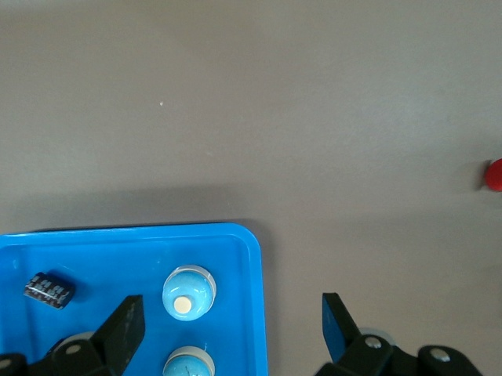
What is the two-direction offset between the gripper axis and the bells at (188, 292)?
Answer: You'd move 6.1 cm left and 7.9 cm down.
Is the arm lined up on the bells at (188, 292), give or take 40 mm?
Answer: nope
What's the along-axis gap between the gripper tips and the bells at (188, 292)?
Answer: 17.3 cm or so.
